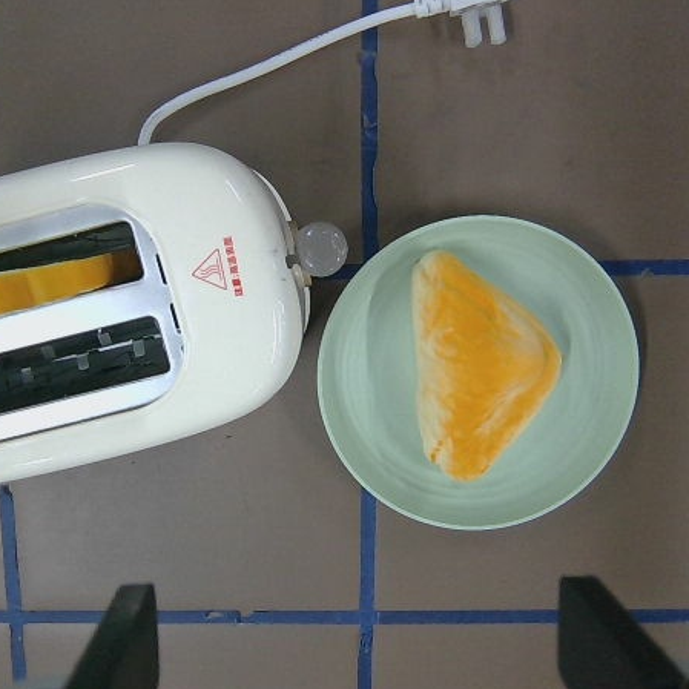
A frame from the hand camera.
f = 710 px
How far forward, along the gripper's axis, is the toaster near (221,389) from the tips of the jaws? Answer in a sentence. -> The fingertips would draw level with the toaster after a forward move of 14.8 centimeters.
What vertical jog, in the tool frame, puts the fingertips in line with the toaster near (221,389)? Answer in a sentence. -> For the arm to point straight at the toaster near (221,389), its up/down shift in the gripper frame is 2.2 centimeters up.
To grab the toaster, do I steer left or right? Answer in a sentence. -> To reach the toaster, the hand has to go left.
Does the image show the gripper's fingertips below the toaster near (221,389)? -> Yes.
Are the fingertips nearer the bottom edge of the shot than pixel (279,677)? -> No.
